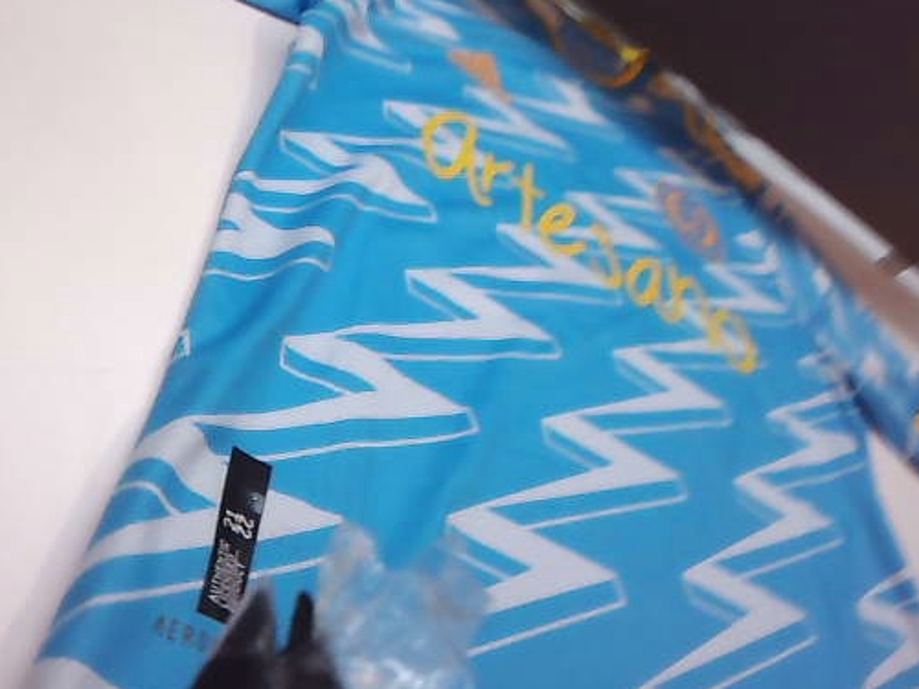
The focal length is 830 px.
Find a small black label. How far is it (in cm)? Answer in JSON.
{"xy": [236, 559], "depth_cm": 24.8}
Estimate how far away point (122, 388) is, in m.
0.26
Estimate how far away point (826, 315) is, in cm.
66.0
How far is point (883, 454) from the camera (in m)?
0.58
